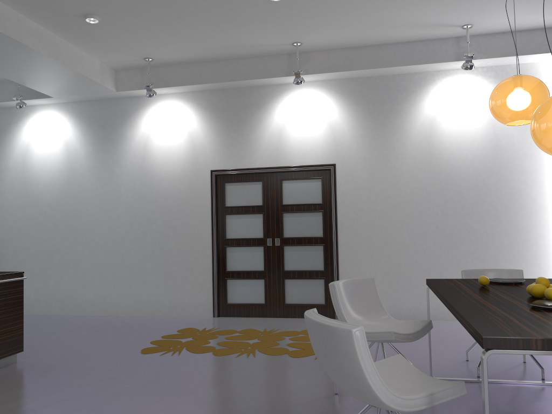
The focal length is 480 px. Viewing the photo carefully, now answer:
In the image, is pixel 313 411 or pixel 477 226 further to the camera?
pixel 477 226

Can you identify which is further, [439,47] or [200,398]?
[439,47]

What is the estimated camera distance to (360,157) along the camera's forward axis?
20.8ft

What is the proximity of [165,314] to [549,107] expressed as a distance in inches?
226

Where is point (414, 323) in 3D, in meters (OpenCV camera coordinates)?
(1.01, 0.85, 3.48)

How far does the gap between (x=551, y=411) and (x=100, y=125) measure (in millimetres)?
6499

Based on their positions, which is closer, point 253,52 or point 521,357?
point 521,357

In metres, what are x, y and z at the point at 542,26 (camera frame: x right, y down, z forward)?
(3.12, -2.11, 5.60)

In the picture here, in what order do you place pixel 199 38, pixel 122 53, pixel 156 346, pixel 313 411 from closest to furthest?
1. pixel 313 411
2. pixel 156 346
3. pixel 199 38
4. pixel 122 53

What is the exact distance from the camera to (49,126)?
7317 mm

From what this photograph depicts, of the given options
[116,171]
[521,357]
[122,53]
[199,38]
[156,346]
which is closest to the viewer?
[521,357]

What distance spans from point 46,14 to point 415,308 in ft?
17.9

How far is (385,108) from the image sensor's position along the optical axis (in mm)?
6294

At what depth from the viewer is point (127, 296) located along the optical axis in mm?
6936

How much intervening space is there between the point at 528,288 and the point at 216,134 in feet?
15.9

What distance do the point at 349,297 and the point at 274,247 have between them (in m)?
2.98

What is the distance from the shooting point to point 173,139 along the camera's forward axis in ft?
22.6

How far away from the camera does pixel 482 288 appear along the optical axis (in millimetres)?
3149

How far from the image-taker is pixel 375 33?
5691 millimetres

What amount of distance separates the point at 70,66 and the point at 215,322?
367 centimetres

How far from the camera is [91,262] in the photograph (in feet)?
23.2

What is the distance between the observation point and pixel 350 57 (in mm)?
6117

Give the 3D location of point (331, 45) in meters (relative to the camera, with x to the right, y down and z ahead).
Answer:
(0.70, -2.03, 6.02)
